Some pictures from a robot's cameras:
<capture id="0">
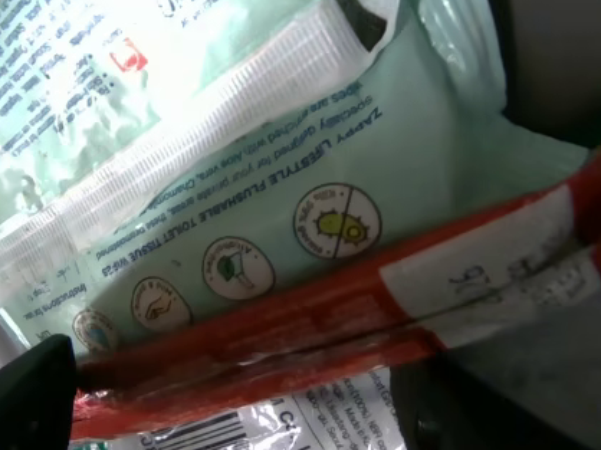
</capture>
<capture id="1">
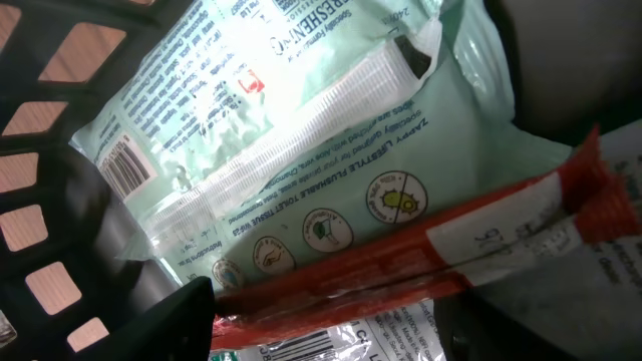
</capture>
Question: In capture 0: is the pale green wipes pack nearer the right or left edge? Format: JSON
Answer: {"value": "right"}

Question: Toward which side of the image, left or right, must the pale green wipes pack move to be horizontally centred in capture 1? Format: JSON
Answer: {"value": "left"}

